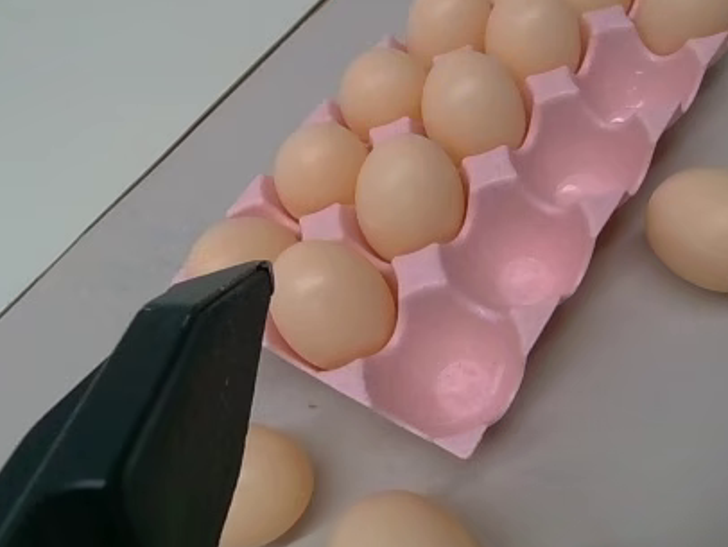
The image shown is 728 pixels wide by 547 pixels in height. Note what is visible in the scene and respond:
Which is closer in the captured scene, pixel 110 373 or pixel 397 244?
pixel 110 373

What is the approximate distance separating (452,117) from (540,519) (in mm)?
138

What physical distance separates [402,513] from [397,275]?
0.075 metres

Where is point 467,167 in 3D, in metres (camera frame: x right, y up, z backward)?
(0.036, 0.037, -0.244)

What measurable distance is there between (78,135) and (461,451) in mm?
287

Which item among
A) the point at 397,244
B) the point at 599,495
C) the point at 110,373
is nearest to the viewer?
the point at 110,373

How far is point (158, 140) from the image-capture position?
0.361 meters

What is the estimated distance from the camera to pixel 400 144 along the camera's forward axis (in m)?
0.242

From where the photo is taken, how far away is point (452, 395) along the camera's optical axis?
22.7 centimetres

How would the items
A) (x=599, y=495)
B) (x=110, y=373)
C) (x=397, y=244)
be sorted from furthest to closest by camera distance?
(x=397, y=244), (x=599, y=495), (x=110, y=373)

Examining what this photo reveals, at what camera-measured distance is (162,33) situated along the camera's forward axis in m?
0.418

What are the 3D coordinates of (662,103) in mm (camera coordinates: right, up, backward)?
(112, 64, -254)

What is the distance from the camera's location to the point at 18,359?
0.307 meters

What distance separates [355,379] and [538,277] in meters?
0.071

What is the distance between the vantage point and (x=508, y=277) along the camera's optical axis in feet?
0.786

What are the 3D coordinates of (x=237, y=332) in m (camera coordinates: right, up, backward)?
(-0.016, -0.007, -0.092)

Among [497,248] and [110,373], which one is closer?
[110,373]

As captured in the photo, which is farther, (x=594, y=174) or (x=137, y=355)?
(x=594, y=174)

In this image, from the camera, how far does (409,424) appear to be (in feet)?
0.703

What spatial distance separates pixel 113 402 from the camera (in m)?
0.069

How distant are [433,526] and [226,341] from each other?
0.125m

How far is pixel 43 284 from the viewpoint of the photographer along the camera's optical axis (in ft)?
1.078

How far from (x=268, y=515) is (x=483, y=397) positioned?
7.4cm
